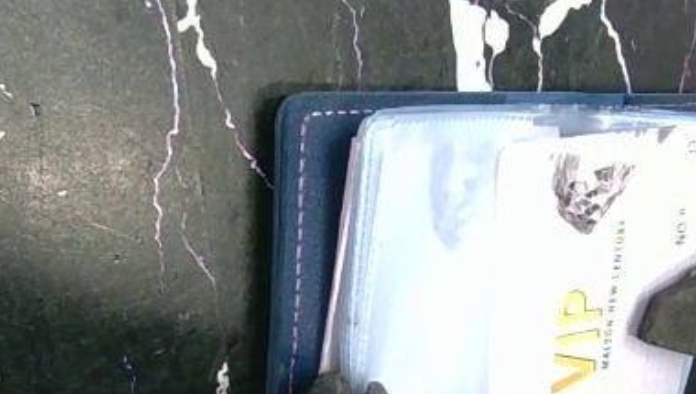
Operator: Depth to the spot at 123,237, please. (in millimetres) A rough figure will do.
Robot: Roughly 120 millimetres.
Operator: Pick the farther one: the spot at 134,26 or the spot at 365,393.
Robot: That's the spot at 365,393.
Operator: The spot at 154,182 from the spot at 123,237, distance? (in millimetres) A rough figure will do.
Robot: Approximately 10 millimetres.
